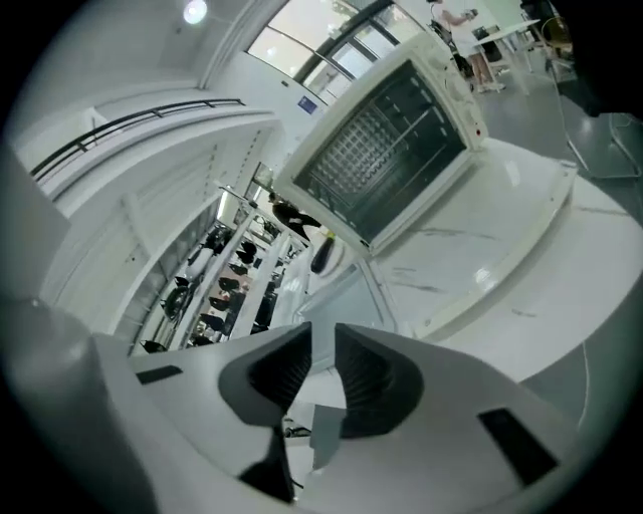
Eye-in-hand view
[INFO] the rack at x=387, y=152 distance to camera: 43.0 cm
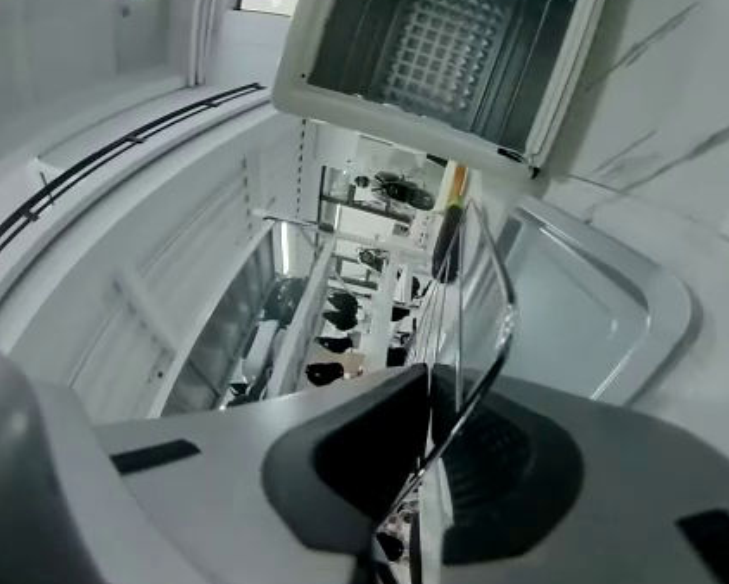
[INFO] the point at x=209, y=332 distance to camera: 131.3 cm
